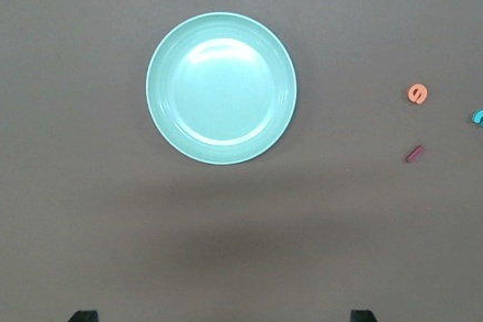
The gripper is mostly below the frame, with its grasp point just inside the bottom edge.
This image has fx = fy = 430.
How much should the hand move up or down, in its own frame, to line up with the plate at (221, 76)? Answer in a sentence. The up/down offset of the plate at (221, 76) from the tool axis, in the gripper's own frame, is 0.136m up.
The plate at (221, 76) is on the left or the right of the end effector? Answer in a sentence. To center on the plate at (221, 76), the arm must translate left.
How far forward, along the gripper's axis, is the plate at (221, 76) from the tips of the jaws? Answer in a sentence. Along the gripper's pointing direction, the plate at (221, 76) lies ahead of the fingertips by 0.420m.
